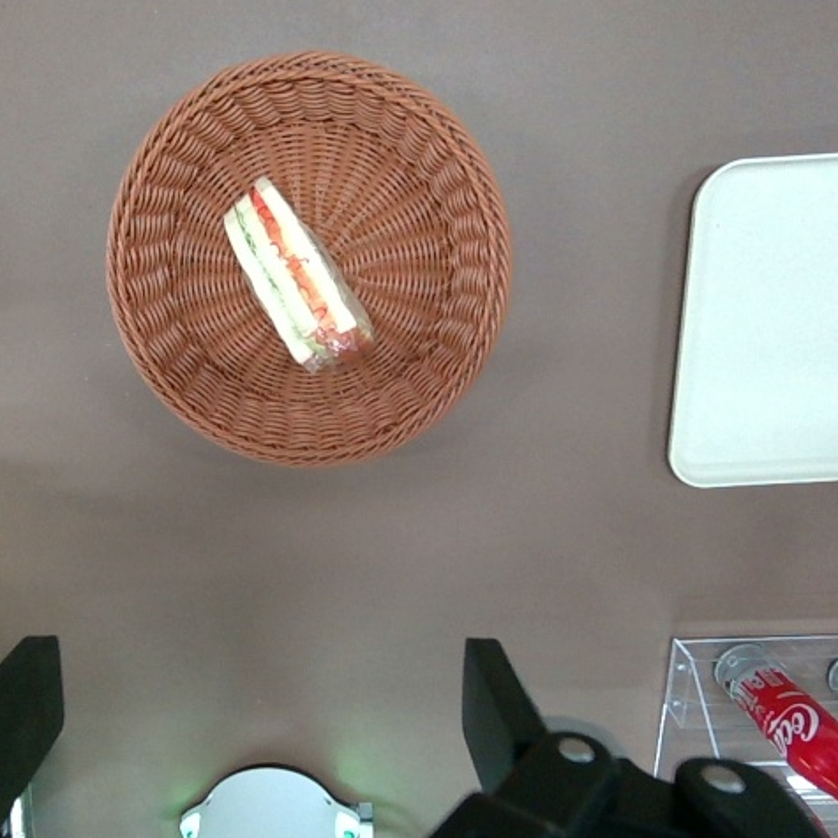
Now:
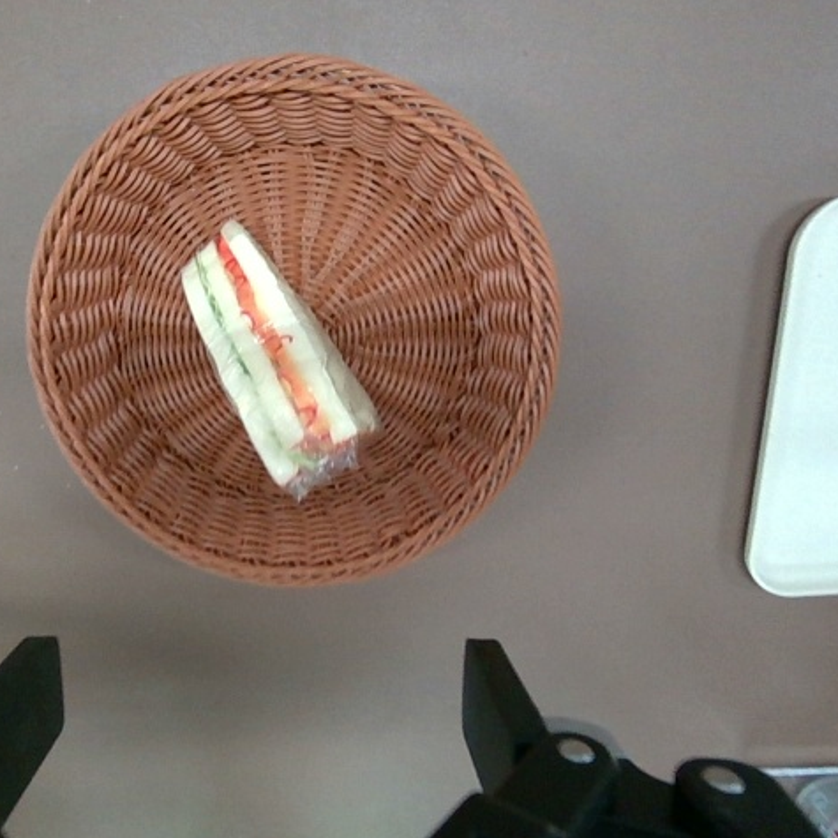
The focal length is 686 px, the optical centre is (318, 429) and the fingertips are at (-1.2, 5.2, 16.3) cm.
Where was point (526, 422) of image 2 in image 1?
[486, 334]
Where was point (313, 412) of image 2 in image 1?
[324, 311]
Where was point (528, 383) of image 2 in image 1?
[487, 303]
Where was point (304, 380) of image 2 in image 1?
[317, 288]
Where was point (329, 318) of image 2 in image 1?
[336, 254]
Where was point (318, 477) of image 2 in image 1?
[327, 361]
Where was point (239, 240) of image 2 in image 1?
[268, 191]
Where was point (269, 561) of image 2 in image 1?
[287, 446]
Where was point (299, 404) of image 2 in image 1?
[313, 306]
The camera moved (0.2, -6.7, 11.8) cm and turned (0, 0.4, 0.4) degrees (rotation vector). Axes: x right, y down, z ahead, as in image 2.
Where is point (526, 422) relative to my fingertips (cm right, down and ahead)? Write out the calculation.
Match in image 1: (486, 334)
Lens distortion: small
With the camera's turn undone = (486, 334) rotated by (0, -0.4, -0.4) degrees = (480, 333)
Parallax in y = 333 − 422 = -89 px
Pixels from centre = 333 − 429 = -96 px
Depth = (focal length × move down − pixels from centre × move ahead) ÷ parallax = (686 × (-6.7) − (-96) × 11.8) ÷ (-89) = (-4596.2 − (-1132.8)) ÷ (-89) = -3463.4 ÷ (-89) = 38.9 cm
Right of the camera = (x − centre x) × depth ÷ focal length = (526 − 318) × 38.9 ÷ 686 = 11.8 cm
Down from the camera = (y − centre y) × depth ÷ focal length = (422 − 429) × 38.9 ÷ 686 = -0.4 cm
Offset = (right, down, depth) − fingertips = (11.8, -0.4, 38.9) − (-1.2, 5.2, 16.3) = (13.0, -5.6, 22.6) cm
Between the fingers? no
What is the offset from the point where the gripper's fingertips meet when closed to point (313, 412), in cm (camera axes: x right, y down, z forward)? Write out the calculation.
Match in image 1: (324, 311)
Lens distortion: small
With the camera's turn undone = (324, 311) rotated by (0, -0.4, -0.4) degrees = (318, 311)
Parallax in y = 311 − 412 = -101 px
Pixels from centre = 311 − 429 = -118 px
Depth = (focal length × move down − pixels from centre × move ahead) ÷ parallax = (686 × (-6.7) − (-118) × 11.8) ÷ (-101) = (-4596.2 − (-1392.4)) ÷ (-101) = -3203.8 ÷ (-101) = 31.7 cm
Right of the camera = (x − centre x) × depth ÷ focal length = (313 − 318) × 31.7 ÷ 686 = -0.2 cm
Down from the camera = (y − centre y) × depth ÷ focal length = (412 − 429) × 31.7 ÷ 686 = -0.8 cm
Offset = (right, down, depth) − fingertips = (-0.2, -0.8, 31.7) − (-1.2, 5.2, 16.3) = (1.0, -6.0, 15.4) cm
Between the fingers? no
